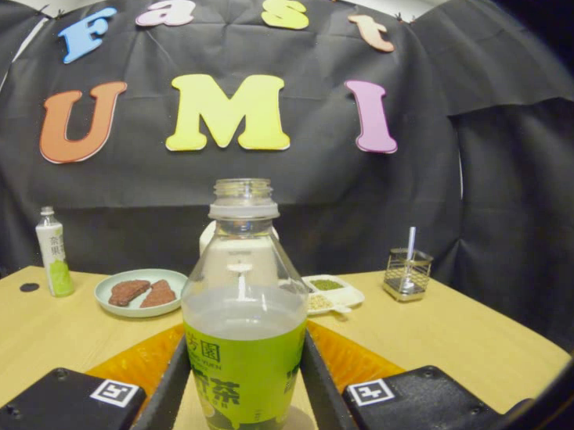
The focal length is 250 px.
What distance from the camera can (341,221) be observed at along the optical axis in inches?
28.04

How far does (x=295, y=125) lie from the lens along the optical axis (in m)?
0.679

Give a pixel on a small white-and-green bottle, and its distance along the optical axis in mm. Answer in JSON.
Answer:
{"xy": [54, 252], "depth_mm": 323}

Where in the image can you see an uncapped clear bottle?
(245,330)

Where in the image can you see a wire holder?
(407, 274)

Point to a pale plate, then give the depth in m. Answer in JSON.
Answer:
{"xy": [108, 304], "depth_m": 0.312}

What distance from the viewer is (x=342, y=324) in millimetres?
369

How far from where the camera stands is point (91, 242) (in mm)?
520

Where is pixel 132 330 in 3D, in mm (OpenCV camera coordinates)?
(-227, 204, 293)

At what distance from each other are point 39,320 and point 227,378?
43.7cm

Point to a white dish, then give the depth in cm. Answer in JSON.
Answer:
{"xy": [346, 301], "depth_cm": 43.7}

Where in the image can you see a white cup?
(205, 239)

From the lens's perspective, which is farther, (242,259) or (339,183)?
(339,183)

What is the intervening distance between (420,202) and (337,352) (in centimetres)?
83.4

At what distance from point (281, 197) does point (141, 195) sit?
36.5 cm

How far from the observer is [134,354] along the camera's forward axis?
0.085 m

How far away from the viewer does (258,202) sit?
0.112 meters

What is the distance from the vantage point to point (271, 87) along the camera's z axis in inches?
26.14

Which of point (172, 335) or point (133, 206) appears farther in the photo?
point (133, 206)

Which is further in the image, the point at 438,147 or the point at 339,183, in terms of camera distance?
the point at 438,147

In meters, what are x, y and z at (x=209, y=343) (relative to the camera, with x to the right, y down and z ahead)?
(-0.030, 0.062, 0.088)

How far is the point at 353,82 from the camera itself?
725mm

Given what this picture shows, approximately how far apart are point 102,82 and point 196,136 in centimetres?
41.4
